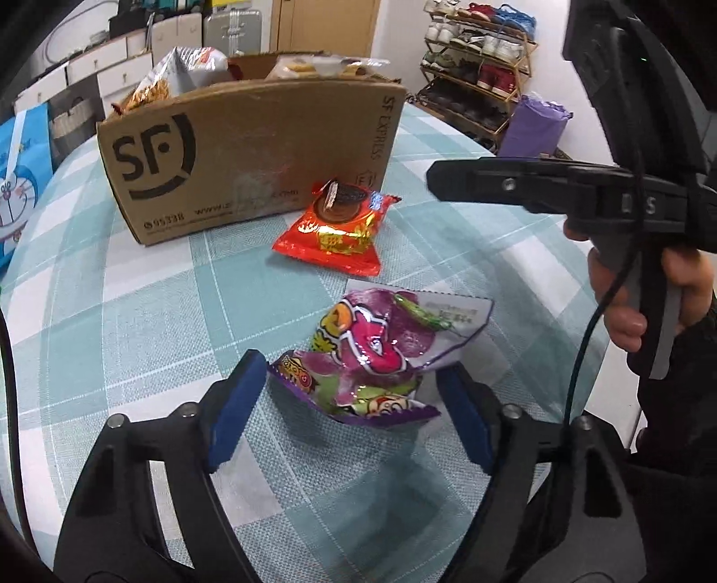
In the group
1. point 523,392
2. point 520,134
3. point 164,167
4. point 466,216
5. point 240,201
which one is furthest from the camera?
point 520,134

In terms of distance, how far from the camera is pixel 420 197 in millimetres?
300

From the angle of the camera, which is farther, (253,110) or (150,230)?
(150,230)

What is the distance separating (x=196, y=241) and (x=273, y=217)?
76 mm

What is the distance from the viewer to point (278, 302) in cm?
19.5

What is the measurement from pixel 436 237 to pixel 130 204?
0.273 metres

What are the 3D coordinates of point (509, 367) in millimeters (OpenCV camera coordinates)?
(123, 66, 181)

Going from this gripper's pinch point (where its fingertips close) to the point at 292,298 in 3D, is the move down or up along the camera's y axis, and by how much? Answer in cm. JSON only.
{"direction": "up", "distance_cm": 2.3}

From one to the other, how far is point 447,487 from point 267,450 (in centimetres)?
11.1

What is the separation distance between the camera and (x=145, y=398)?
134mm

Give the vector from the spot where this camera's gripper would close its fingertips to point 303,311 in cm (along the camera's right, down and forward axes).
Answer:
(-3.4, -1.4, 6.3)

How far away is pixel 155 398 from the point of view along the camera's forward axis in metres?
0.136

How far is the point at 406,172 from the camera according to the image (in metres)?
0.333

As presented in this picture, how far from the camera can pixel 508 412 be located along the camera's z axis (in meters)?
0.068

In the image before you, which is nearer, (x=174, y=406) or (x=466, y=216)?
(x=174, y=406)

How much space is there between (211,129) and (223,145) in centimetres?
1.6

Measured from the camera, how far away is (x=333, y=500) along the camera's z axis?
11.9 centimetres

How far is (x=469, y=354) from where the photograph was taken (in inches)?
7.28

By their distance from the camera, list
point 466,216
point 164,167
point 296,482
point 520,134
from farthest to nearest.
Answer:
point 520,134 → point 466,216 → point 164,167 → point 296,482

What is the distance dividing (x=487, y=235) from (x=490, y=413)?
0.826 feet

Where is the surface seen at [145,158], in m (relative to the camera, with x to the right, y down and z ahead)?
(-0.137, -0.082, 0.132)

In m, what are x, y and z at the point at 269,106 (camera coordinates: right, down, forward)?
(-0.054, -0.116, 0.151)

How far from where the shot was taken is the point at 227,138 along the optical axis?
153 millimetres

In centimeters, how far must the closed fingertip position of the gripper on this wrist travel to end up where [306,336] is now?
5.9

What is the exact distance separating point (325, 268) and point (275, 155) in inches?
3.82

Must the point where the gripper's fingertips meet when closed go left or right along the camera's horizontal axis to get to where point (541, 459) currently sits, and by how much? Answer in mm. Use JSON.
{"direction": "right", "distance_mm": 59}

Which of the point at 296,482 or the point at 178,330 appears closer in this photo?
the point at 296,482
